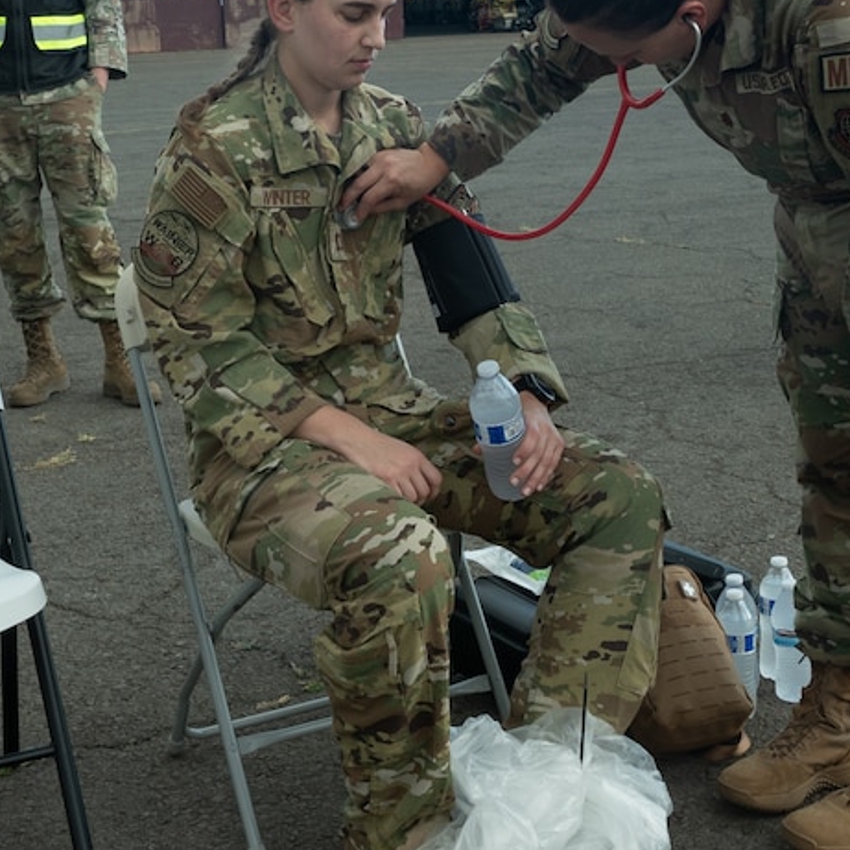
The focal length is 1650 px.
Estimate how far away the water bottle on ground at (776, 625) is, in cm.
380.5
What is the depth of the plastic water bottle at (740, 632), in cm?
363.5
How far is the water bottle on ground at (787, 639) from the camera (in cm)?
372.9
